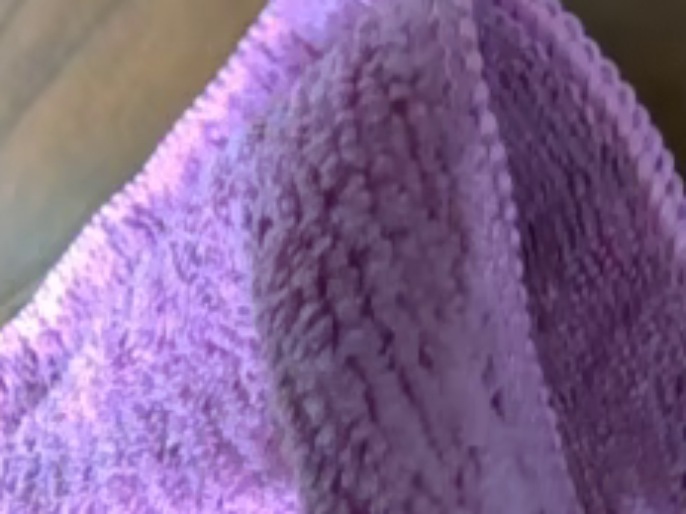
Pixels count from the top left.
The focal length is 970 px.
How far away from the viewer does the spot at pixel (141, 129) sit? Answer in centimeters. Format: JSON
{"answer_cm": 15.8}
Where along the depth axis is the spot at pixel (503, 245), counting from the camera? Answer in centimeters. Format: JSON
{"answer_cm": 9.1}
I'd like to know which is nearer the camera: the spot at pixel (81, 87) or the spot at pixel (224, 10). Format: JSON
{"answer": "spot at pixel (224, 10)"}
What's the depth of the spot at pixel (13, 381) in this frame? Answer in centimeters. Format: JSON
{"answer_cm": 18.2}
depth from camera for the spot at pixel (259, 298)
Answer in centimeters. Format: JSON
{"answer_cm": 9.7}
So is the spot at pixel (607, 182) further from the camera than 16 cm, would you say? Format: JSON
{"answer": false}
